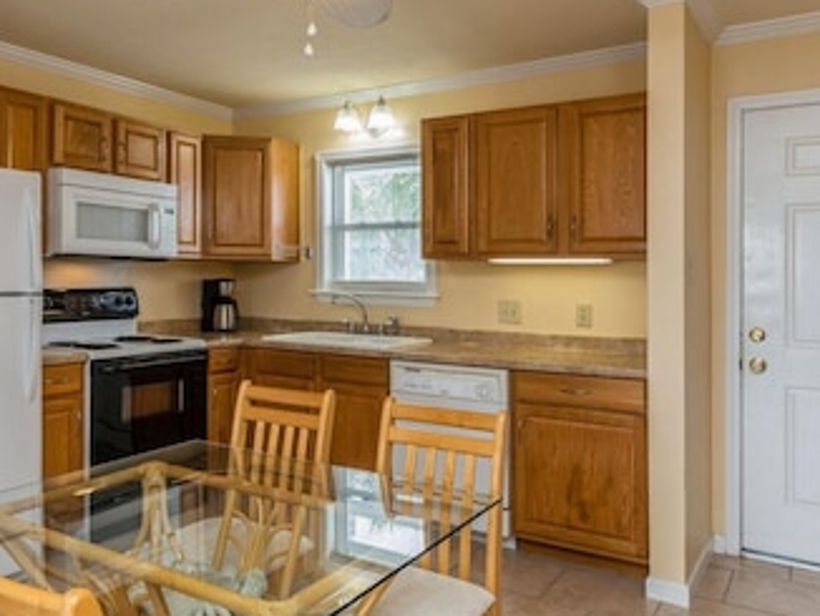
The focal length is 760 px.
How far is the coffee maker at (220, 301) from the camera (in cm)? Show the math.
Edges: (220, 277), (220, 333)
Physical size ≈ 36.6 cm
Size in pixels = 333 − 277 = 56 px
Depth = focal length × physical size ÷ size in pixels = 760 × 36.6 ÷ 56 = 496.7 cm
